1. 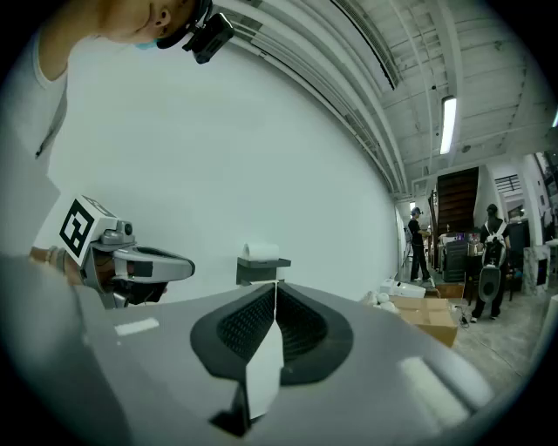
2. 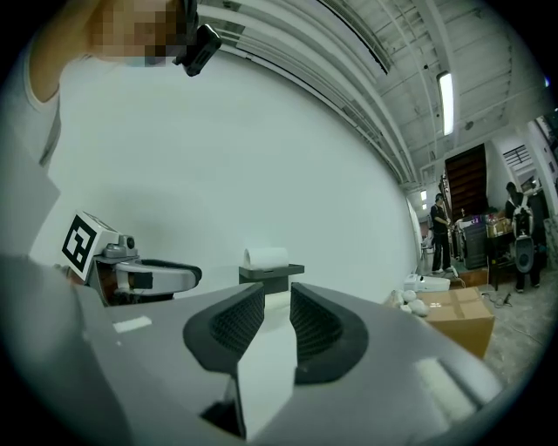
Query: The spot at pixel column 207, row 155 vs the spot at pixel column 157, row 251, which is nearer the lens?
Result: spot at pixel column 157, row 251
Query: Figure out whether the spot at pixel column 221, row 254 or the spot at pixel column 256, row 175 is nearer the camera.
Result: spot at pixel column 221, row 254
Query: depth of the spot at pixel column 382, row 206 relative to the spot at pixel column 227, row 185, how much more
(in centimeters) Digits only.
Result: 61.5
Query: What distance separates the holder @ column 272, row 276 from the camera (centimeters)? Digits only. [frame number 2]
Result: 30.0
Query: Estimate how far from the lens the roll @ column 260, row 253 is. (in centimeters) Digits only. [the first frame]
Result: 41.5
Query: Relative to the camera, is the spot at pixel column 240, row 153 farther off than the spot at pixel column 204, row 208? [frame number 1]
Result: Yes.
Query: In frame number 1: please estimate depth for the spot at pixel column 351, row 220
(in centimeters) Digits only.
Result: 89.1
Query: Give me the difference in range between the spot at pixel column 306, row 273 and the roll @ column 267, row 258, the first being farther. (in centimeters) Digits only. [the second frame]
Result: 11.6
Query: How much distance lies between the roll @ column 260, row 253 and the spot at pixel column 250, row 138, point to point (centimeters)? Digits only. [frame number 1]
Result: 44.0
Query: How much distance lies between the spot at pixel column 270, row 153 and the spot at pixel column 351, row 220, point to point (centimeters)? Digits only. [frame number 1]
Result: 73.4
